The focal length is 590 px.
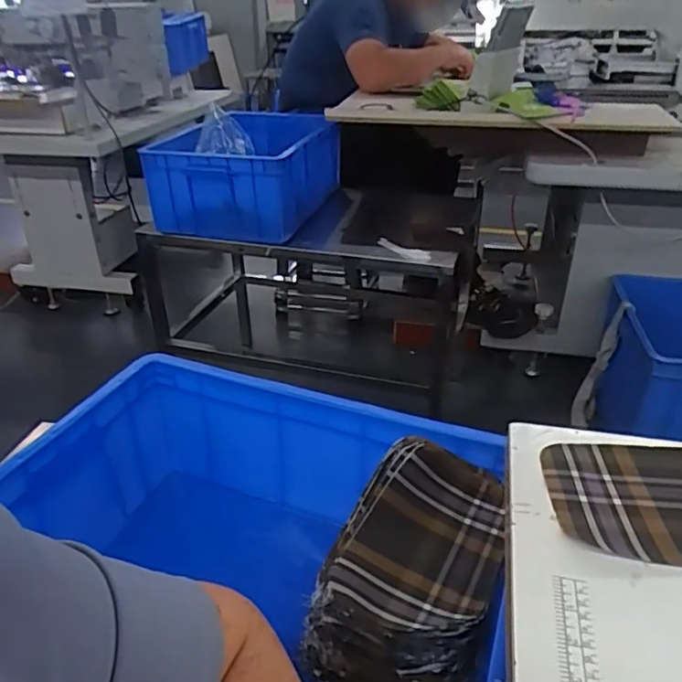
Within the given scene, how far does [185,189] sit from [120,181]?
3.686 ft

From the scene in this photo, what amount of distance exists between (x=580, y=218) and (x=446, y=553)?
1.375 meters

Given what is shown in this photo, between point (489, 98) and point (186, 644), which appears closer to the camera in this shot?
point (186, 644)

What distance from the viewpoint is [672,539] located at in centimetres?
43.8

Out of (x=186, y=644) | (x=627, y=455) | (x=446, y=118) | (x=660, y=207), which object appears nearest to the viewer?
(x=186, y=644)

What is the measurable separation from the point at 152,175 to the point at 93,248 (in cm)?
85.1

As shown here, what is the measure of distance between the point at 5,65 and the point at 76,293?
2.492 feet

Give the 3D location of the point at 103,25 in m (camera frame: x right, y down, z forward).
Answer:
(-0.678, -0.902, 1.681)

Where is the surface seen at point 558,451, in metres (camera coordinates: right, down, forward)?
(0.194, 0.099, 0.526)

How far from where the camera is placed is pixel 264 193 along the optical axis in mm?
1272

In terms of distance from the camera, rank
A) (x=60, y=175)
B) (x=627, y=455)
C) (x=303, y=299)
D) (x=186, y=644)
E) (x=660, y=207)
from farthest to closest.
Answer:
(x=303, y=299)
(x=60, y=175)
(x=660, y=207)
(x=627, y=455)
(x=186, y=644)

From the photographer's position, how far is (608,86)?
64.26 inches

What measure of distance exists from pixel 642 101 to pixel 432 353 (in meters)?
0.988

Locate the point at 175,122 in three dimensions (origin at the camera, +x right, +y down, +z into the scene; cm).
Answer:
(-56.3, -73.9, 199.7)

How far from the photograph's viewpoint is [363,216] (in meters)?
1.563

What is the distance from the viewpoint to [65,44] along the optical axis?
1715 mm

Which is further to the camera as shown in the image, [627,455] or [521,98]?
[521,98]

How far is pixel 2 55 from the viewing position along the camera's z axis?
72.92 inches

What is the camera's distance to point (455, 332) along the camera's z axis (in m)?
1.991

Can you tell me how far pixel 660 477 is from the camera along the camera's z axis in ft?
1.640

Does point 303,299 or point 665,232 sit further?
point 303,299

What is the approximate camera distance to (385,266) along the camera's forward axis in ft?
4.276

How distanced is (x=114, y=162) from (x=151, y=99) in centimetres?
27.2
